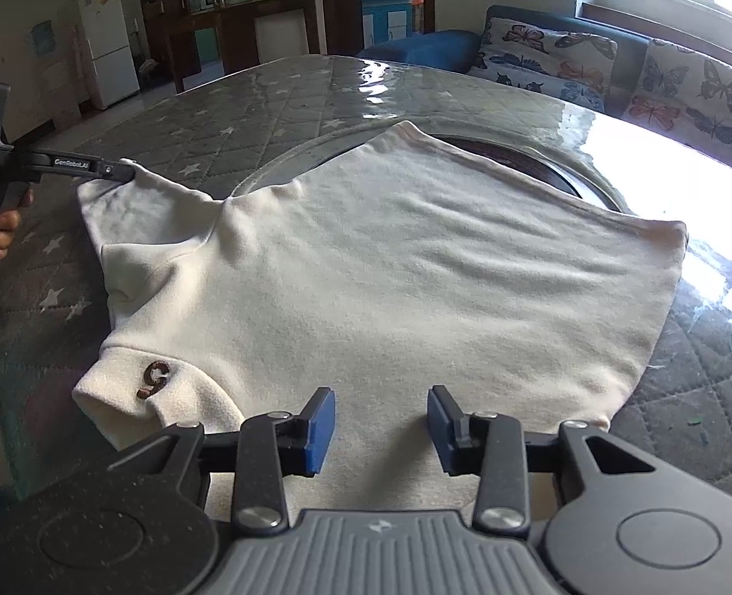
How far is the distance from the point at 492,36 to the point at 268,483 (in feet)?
6.53

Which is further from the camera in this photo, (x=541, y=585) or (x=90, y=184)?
(x=90, y=184)

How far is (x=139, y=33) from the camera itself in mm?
3445

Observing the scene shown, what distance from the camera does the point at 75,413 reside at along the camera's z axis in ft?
0.58

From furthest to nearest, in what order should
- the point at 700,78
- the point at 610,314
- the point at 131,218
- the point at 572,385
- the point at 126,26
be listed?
1. the point at 126,26
2. the point at 700,78
3. the point at 131,218
4. the point at 610,314
5. the point at 572,385

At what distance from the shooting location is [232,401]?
172 mm

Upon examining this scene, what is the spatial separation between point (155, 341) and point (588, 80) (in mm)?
1791

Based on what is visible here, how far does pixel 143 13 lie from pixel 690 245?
527.9 centimetres

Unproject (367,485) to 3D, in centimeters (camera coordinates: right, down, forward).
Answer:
(0.0, 7.1, 14.4)

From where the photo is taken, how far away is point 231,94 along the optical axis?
574 millimetres

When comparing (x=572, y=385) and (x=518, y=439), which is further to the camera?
(x=572, y=385)

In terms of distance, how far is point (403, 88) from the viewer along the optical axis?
51.8 cm

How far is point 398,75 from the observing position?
575mm

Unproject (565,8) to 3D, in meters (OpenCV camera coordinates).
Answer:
(0.915, -1.353, 1.400)

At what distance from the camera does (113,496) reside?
54 mm

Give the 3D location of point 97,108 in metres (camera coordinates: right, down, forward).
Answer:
(-2.922, -2.032, 3.422)

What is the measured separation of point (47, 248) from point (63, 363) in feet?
0.57

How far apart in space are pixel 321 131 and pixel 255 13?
8.324 ft

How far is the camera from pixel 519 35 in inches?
56.81

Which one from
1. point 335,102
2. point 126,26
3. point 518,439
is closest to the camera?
point 518,439

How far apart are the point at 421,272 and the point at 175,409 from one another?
0.500 ft

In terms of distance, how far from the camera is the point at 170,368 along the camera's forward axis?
179 mm

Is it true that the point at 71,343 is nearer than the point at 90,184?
Yes
